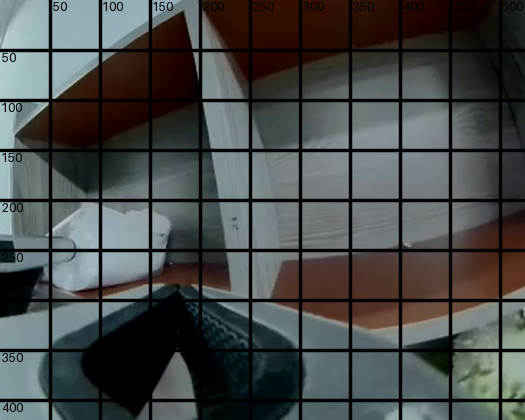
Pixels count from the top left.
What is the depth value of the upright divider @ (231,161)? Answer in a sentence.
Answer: The z-distance from the camera to the upright divider @ (231,161) is 10.8 centimetres.
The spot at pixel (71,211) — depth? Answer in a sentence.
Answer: The camera sees the spot at pixel (71,211) at a depth of 25.7 centimetres.
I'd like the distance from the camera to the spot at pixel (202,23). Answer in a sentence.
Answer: Looking through the camera, the spot at pixel (202,23) is about 10.5 centimetres away.
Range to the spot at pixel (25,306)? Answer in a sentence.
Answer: The spot at pixel (25,306) sits 11.9 centimetres from the camera.
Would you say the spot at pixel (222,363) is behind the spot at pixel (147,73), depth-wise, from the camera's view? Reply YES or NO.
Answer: NO.
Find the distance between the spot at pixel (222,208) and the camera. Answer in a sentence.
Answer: The scene depth at the spot at pixel (222,208) is 10.9 centimetres.
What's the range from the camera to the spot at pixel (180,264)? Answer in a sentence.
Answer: The spot at pixel (180,264) sits 25.2 centimetres from the camera.
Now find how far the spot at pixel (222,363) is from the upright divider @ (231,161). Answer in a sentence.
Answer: The distance separating the upright divider @ (231,161) and the spot at pixel (222,363) is roughly 9.1 centimetres.
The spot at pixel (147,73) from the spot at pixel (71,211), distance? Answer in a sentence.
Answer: A string stretched from the spot at pixel (147,73) to the spot at pixel (71,211) would measure 25.9 centimetres.
